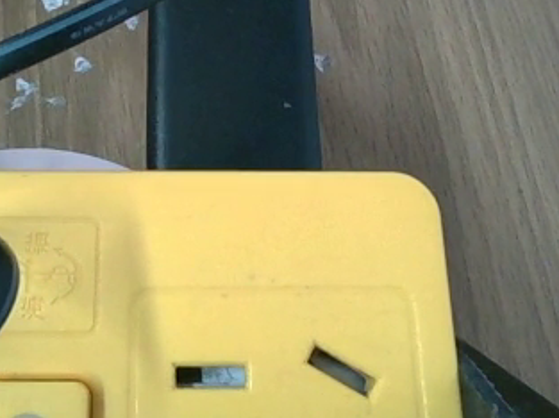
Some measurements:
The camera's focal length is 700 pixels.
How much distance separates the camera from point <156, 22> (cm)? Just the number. 10.2
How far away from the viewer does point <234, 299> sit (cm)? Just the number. 7.7
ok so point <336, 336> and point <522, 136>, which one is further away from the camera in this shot point <522, 136>
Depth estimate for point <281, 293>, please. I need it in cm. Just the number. 7.8
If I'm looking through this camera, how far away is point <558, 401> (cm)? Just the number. 17.2
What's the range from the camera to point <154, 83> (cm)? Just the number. 10.0
